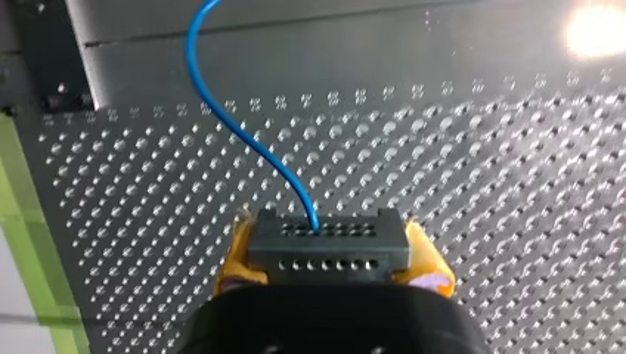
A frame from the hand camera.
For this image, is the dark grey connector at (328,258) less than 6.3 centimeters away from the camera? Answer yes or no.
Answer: No
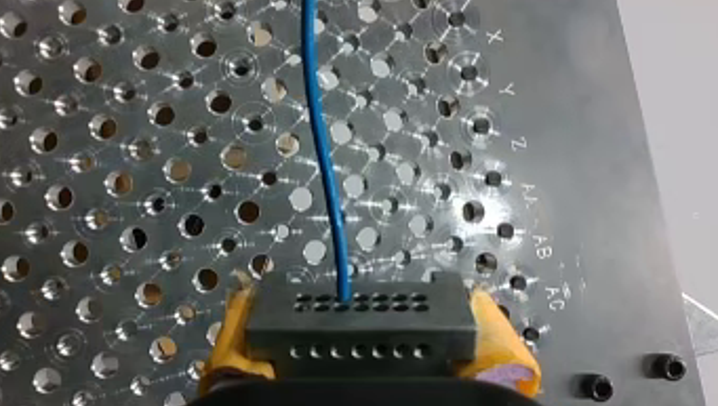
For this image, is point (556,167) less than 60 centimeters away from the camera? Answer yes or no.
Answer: Yes
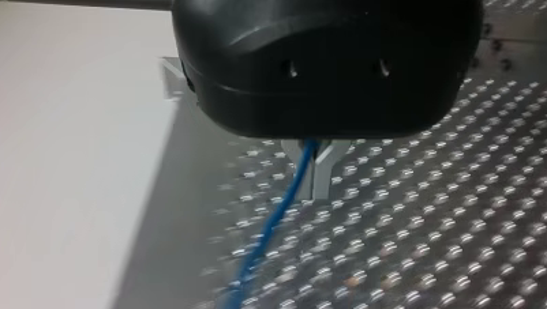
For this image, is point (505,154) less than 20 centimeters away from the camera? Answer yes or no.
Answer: No
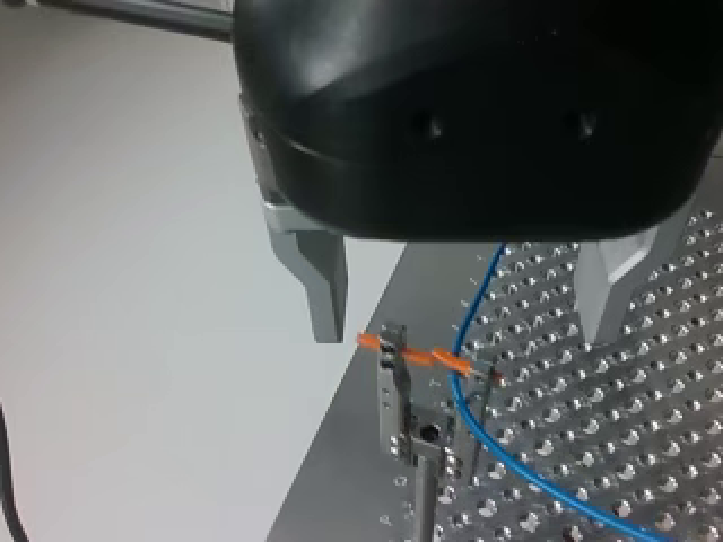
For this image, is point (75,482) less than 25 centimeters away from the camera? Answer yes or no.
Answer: No
